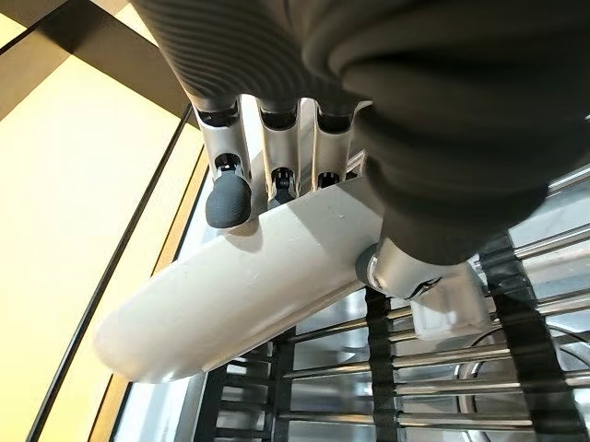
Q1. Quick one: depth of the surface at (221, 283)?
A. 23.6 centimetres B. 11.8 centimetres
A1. B

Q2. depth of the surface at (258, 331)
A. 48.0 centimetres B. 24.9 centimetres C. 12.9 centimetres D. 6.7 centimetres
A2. C

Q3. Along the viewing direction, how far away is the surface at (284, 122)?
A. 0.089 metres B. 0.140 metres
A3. B

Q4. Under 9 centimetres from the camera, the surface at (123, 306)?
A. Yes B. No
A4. B

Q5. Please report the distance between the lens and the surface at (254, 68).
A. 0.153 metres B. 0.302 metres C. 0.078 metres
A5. C

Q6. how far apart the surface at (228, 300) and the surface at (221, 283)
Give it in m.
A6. 0.008 metres

